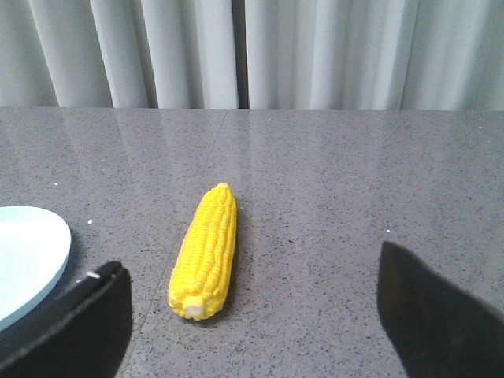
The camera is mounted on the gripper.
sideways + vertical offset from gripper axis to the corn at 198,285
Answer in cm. 4.4 centimeters to the left; 11.4 centimeters down.
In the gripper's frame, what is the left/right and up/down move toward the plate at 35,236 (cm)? 23.4 centimeters to the left; 13.3 centimeters down.
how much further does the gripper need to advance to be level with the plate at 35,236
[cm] 27.2 centimeters.
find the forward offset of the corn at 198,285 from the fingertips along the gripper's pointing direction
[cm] 15.9 centimeters.
